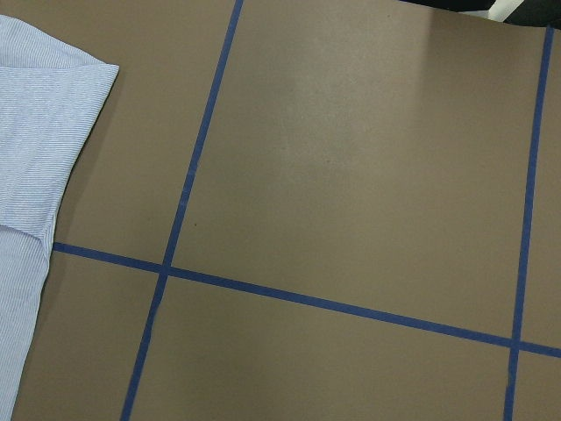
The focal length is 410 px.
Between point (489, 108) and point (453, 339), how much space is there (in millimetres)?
283

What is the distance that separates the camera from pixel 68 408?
0.425 metres

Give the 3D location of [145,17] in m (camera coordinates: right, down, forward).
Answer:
(-0.173, -0.244, 0.515)

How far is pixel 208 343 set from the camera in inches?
17.36

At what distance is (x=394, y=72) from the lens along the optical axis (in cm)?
50.8

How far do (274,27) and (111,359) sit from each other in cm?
43.7

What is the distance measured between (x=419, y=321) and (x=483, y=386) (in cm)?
9.6

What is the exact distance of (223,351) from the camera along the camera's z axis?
44.0cm

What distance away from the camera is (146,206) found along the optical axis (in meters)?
0.468

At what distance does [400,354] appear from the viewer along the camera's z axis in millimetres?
444

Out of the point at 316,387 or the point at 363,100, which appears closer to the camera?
the point at 316,387

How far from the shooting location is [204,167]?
1.571ft

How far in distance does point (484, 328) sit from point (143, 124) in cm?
45.8

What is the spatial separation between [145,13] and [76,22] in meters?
0.088

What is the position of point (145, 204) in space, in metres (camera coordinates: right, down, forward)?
(-0.157, -0.005, 0.469)

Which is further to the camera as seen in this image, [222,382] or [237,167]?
[237,167]

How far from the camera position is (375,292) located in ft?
1.496

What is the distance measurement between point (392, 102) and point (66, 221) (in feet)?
1.350

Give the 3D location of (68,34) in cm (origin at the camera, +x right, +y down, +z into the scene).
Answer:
(-26.8, -22.0, 50.8)

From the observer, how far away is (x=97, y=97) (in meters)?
0.486

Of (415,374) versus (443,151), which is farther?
(443,151)
